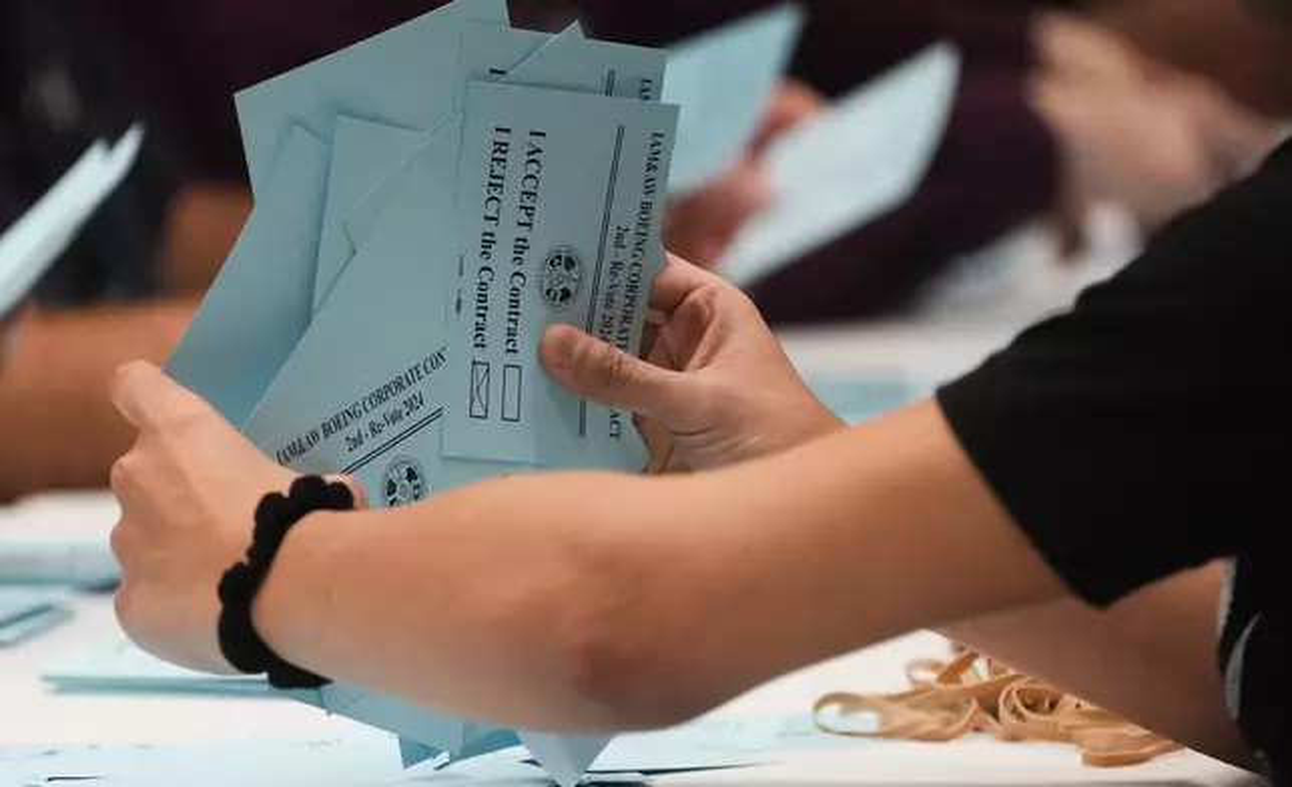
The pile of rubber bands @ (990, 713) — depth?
Estimated at 120.9 cm.
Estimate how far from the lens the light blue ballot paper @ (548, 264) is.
Roughly 105.0 cm from the viewpoint.
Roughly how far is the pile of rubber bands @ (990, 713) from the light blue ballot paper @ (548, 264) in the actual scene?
Just about 30.4 cm.
